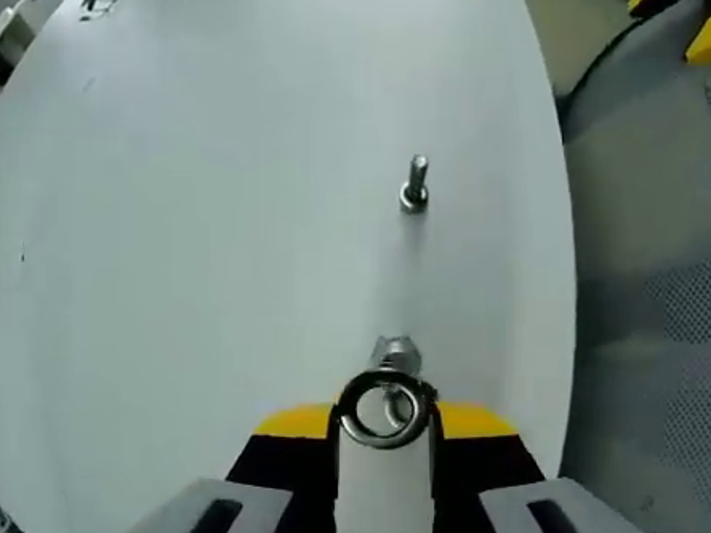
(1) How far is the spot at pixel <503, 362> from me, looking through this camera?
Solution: about 212 millimeters
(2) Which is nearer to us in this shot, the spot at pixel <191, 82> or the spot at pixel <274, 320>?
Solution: the spot at pixel <274, 320>
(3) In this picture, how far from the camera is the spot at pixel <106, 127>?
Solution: about 294 millimeters
